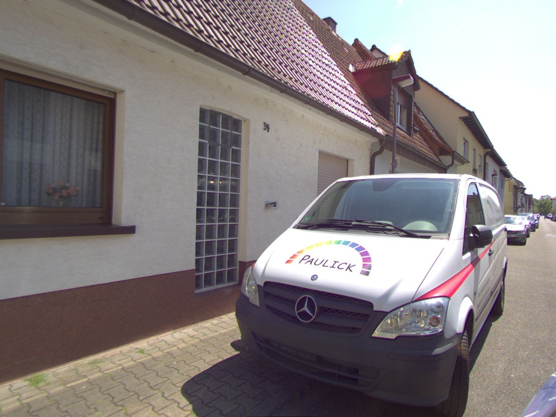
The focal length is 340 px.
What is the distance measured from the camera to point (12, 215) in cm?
294

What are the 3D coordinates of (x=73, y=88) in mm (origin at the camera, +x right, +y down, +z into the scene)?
(-1932, -1089, 3294)

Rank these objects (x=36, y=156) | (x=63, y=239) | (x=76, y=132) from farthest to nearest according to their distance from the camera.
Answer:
1. (x=76, y=132)
2. (x=36, y=156)
3. (x=63, y=239)

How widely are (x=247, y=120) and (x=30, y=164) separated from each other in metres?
2.64

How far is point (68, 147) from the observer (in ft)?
11.9

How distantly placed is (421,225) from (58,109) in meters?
3.67

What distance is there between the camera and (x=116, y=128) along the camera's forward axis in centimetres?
355

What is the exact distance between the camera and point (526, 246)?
1581 centimetres

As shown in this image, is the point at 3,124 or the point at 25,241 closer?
the point at 25,241

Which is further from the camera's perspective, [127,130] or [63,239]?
[127,130]

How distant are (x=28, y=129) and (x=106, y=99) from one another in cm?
73

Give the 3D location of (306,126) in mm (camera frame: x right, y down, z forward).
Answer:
(505, -1392, 6073)

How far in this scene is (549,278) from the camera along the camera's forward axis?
784 centimetres

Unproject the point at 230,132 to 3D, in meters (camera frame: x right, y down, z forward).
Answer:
(-0.65, -1.01, 4.79)

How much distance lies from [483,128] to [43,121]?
853 inches

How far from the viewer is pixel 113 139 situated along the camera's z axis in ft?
11.7

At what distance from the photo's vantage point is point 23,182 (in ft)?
10.7

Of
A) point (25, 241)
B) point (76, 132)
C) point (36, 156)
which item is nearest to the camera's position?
point (25, 241)

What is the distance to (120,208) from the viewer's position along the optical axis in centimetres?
353

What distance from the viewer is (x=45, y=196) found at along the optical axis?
3408 mm

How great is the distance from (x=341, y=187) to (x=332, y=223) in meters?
1.05

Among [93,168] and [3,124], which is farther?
[93,168]

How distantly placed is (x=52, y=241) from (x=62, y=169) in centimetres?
93
